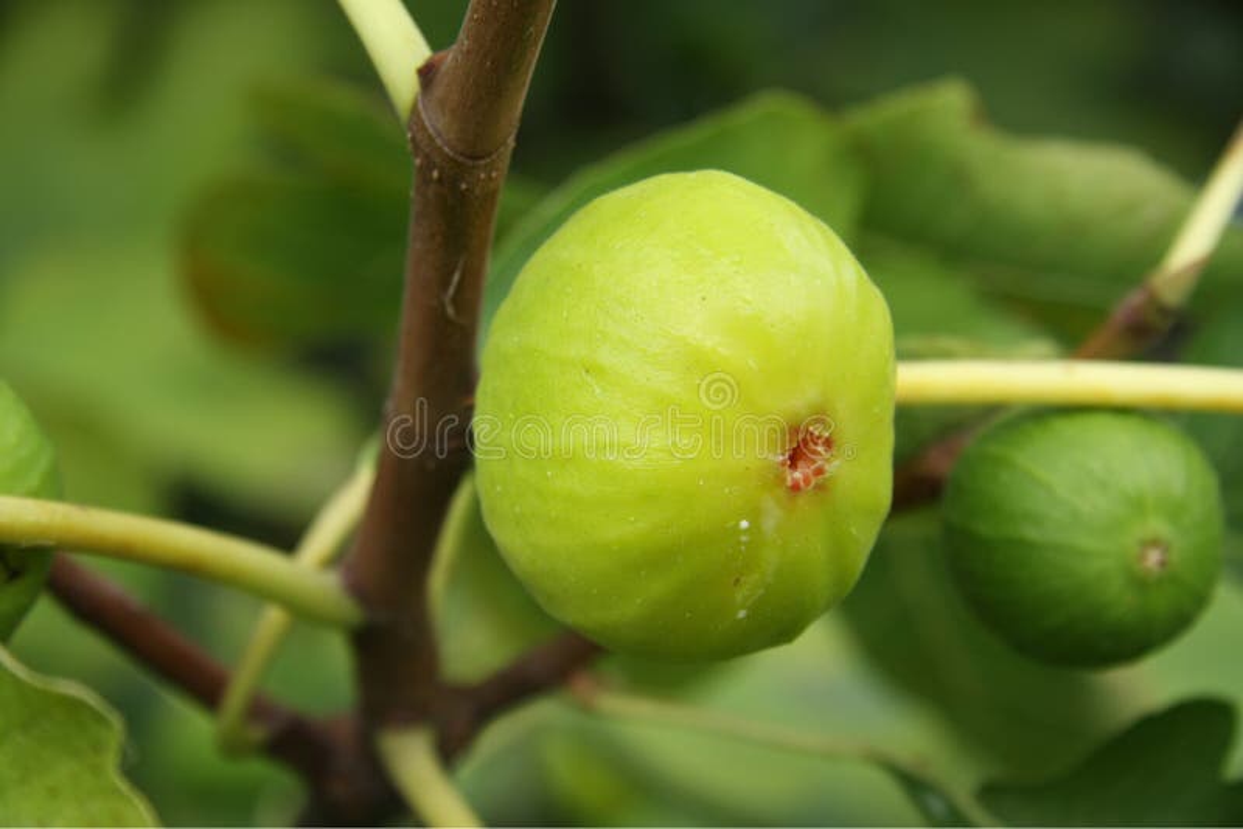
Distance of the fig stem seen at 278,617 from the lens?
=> Estimated at 11.3 in.
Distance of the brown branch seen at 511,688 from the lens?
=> Estimated at 11.6 in.
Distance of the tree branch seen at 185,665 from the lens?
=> Estimated at 11.2 in.
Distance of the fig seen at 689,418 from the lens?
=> Estimated at 8.7 in.
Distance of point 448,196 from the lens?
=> Estimated at 9.4 in.
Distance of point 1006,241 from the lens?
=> Estimated at 13.0 in.
